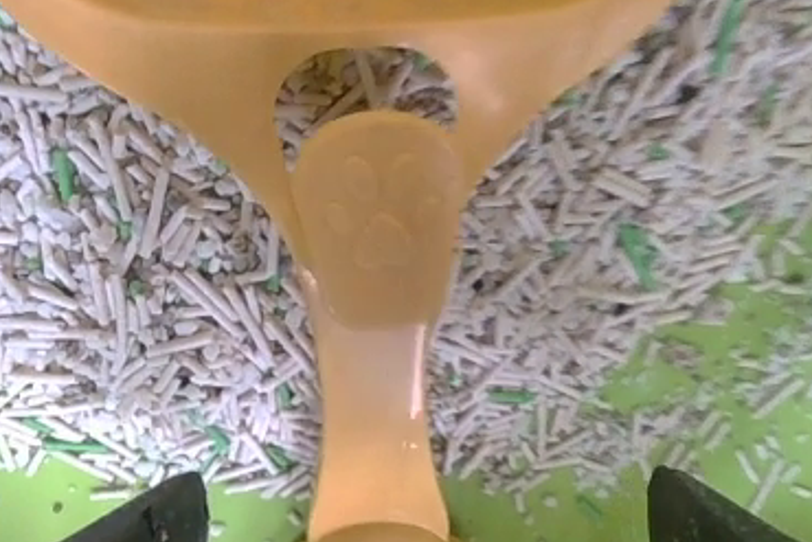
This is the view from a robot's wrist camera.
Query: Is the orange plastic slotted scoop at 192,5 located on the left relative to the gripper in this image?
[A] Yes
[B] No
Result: [A]
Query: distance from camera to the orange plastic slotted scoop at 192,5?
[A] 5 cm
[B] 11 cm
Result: [B]
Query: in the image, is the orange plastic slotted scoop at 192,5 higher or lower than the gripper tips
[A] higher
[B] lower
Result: [A]
